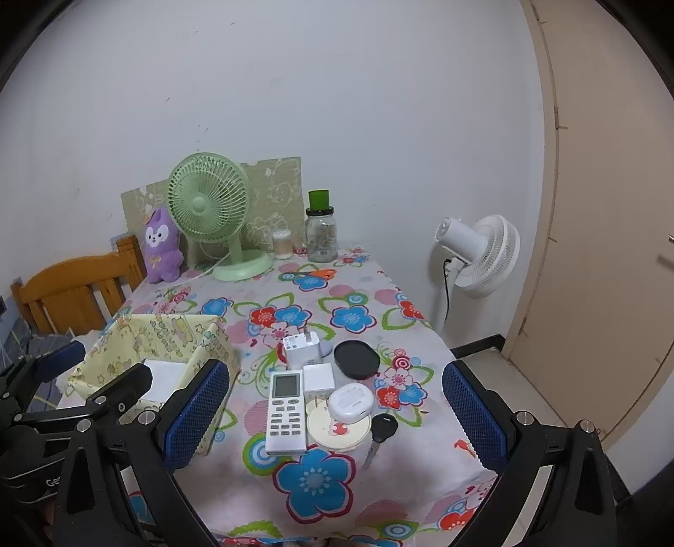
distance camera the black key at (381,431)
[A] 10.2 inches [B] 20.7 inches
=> [A]
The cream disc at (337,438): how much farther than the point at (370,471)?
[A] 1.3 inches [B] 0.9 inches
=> [A]
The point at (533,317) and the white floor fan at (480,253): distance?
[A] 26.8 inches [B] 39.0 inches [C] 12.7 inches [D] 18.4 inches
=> [A]
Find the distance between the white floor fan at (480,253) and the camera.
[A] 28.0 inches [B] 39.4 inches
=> [A]
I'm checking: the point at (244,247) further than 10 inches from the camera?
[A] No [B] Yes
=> [B]
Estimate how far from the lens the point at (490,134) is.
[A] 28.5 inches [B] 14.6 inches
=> [A]
